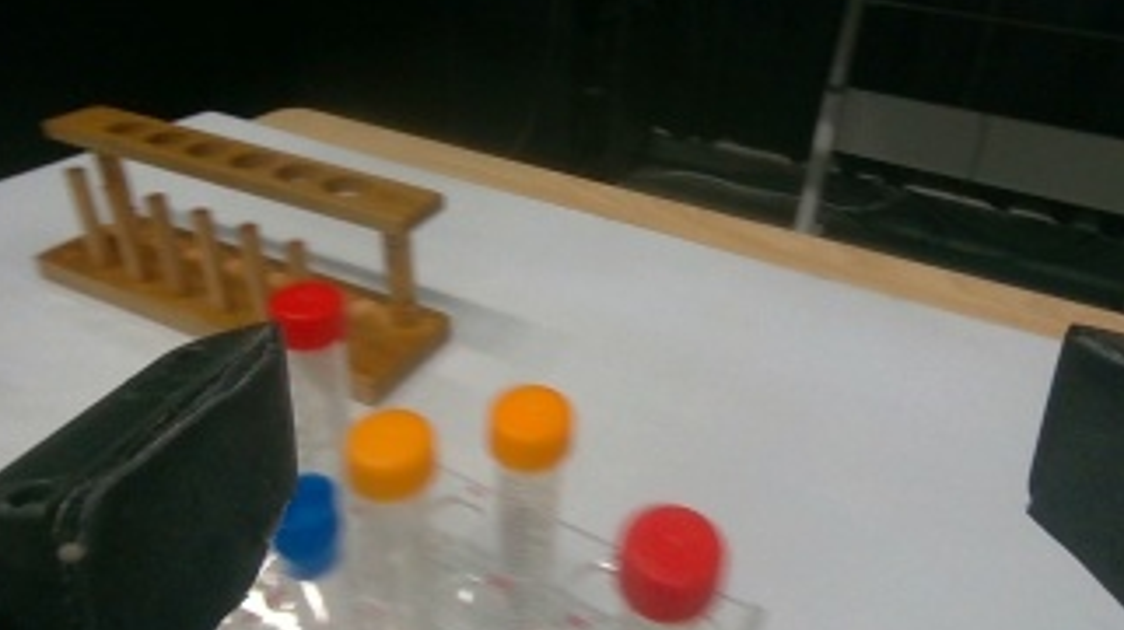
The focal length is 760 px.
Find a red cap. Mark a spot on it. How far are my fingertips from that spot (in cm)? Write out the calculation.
Where the fingertips would meet: pixel (643, 351), depth ≈ 11.2 cm
Red cap: pixel (670, 540), depth ≈ 14.6 cm
Forward = object depth − fingertip depth = 14.6 − 11.2 = 3.4 cm
Right of the fingertips ≈ 0.8 cm
Down from the fingertips ≈ 3.8 cm
Total distance = √(forward² + right² + down²) = √(3.4² + 0.8² + 3.8²) = 5.2 cm
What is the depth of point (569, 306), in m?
0.449
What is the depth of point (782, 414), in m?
0.376
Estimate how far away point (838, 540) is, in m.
0.310
